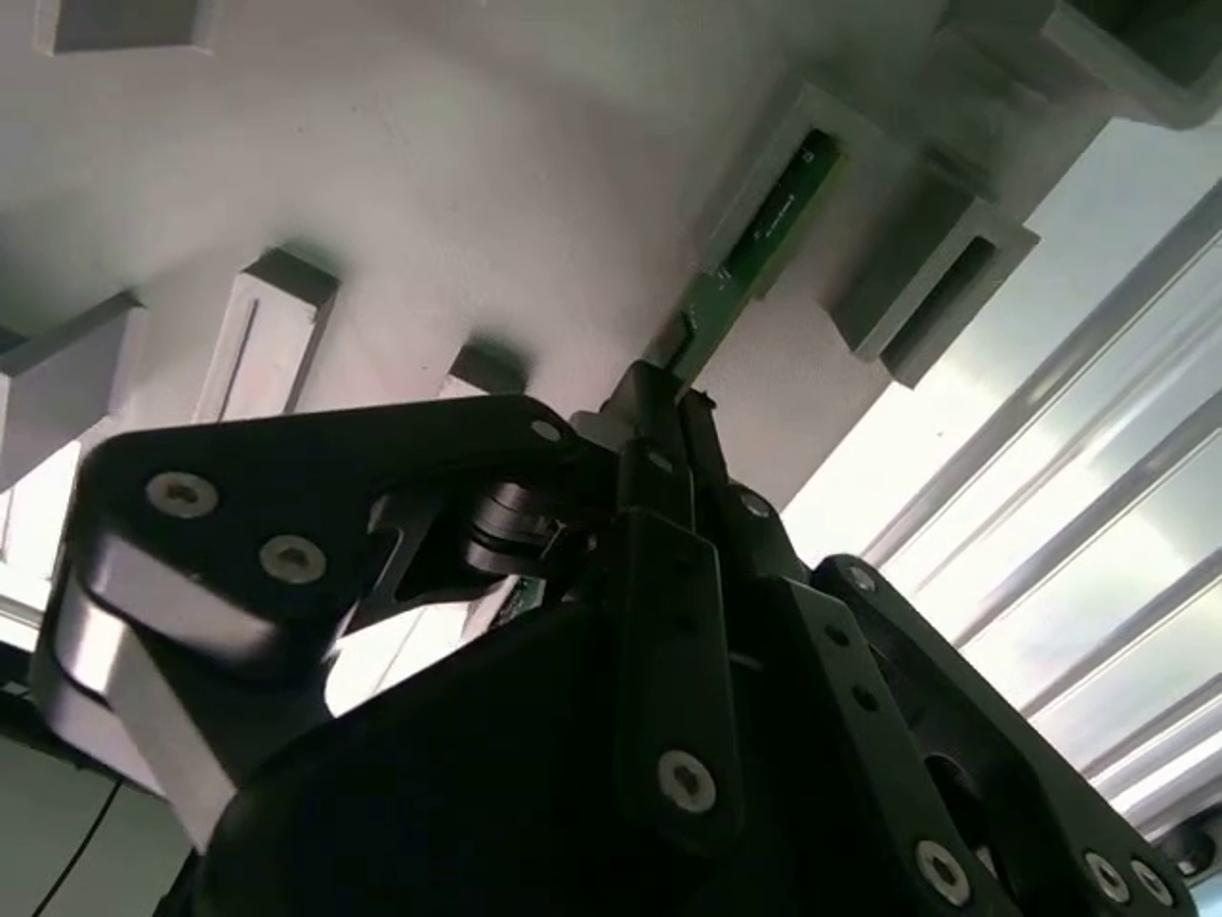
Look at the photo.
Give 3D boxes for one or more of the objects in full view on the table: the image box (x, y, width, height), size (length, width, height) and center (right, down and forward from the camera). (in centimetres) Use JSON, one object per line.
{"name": "gray slotted block", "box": [701, 73, 210, 200], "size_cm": [3.6, 3.1, 2.6], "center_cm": [3.6, -4.9, 14.3]}
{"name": "gray slotted block", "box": [831, 164, 206, 222], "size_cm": [3.4, 1.7, 2.6], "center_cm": [6.1, -3.7, 15.1]}

